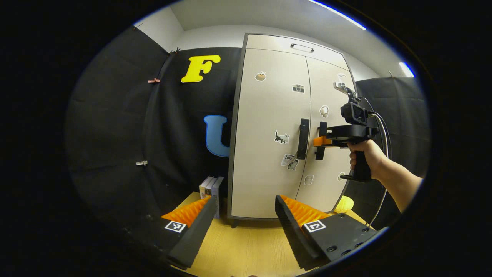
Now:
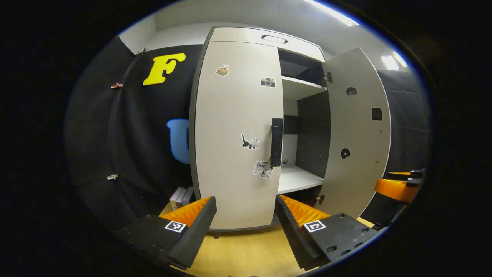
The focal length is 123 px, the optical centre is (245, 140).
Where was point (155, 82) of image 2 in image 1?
[193, 80]
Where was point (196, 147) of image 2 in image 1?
[237, 138]
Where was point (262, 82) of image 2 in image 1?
[293, 88]
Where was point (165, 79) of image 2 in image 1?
[202, 78]
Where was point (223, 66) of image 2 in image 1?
[261, 72]
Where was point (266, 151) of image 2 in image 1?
[293, 146]
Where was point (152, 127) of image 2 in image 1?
[189, 121]
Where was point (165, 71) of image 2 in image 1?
[202, 71]
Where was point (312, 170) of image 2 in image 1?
hidden
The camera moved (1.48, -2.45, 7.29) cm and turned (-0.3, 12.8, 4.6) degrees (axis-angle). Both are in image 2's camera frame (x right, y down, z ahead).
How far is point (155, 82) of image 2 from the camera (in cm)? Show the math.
Same point in image 1: (193, 80)
Lens distortion: too large to triangulate
Depth ~ 58.5 cm
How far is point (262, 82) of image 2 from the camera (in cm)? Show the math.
Same point in image 1: (293, 88)
Lens distortion: too large to triangulate
Depth ~ 33.2 cm
